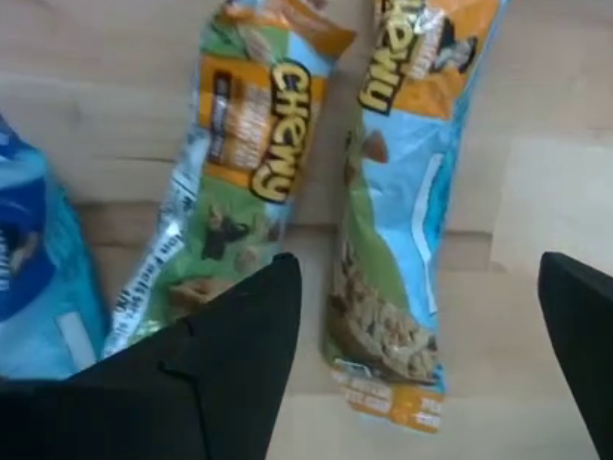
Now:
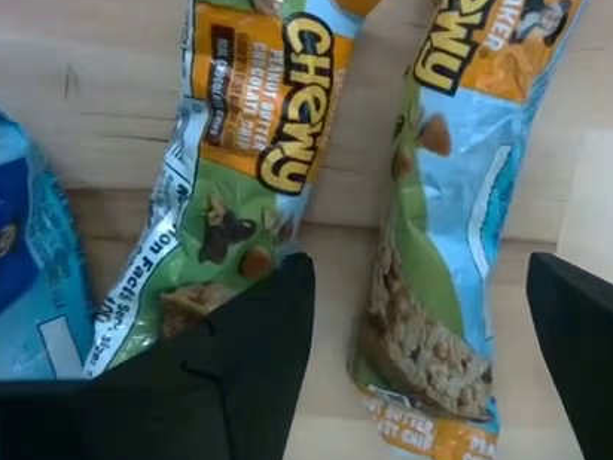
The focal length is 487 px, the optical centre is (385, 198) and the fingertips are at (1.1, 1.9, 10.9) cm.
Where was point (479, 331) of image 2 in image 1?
[423, 307]
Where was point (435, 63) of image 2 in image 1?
[373, 90]
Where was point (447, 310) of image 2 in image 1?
[393, 289]
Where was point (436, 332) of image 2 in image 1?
[386, 308]
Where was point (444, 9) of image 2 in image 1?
[379, 47]
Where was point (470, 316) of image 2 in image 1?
[415, 294]
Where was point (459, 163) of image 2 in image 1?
[397, 169]
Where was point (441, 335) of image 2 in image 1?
[390, 311]
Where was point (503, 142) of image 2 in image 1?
[435, 150]
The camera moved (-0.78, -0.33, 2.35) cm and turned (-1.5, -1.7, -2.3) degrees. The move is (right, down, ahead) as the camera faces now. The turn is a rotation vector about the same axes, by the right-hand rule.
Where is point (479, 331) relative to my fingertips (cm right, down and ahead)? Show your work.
In image 1: (423, 307)
Lens distortion: small
Without the rotation = (423, 307) rotated by (1.5, 1.7, 2.3) degrees = (433, 296)
Disparity in x = 433 - 479 = -46 px
Pixels from centre = 433 - 385 = 48 px
Depth = (focal length * move right - pixels from centre * move ahead) / disparity = (487 * (-0.78) - 48 * 2.35) / (-46) = (-379.86 - 112.8) / (-46) = -492.66 / (-46) = 10.7 cm
Right of the camera = (x - centre x) * depth / focal length = (479 - 385) * 10.7 / 487 = 2.1 cm
Down from the camera = (y - centre y) * depth / focal length = (331 - 198) * 10.7 / 487 = 2.9 cm
From the fingertips = (right, down, depth) - fingertips = (2.1, 2.9, 10.7) - (1.1, 1.9, 10.9) = (1.0, 1.0, -0.2) cm
Is that point where the fingertips would close? yes
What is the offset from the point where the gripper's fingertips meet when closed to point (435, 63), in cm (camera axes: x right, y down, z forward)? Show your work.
In image 1: (373, 90)
Lens distortion: small
Without the rotation = (373, 90) rotated by (1.5, 1.7, 2.3) degrees = (392, 76)
Disparity in x = 392 - 435 = -43 px
Pixels from centre = 392 - 385 = 7 px
Depth = (focal length * move right - pixels from centre * move ahead) / disparity = (487 * (-0.78) - 7 * 2.35) / (-43) = (-379.86 - 16.45) / (-43) = -396.31 / (-43) = 9.2 cm
Right of the camera = (x - centre x) * depth / focal length = (435 - 385) * 9.2 / 487 = 0.9 cm
Down from the camera = (y - centre y) * depth / focal length = (63 - 198) * 9.2 / 487 = -2.6 cm
From the fingertips = (right, down, depth) - fingertips = (0.9, -2.6, 9.2) - (1.1, 1.9, 10.9) = (-0.2, -4.5, -1.7) cm
Is that point where the fingertips would close? no
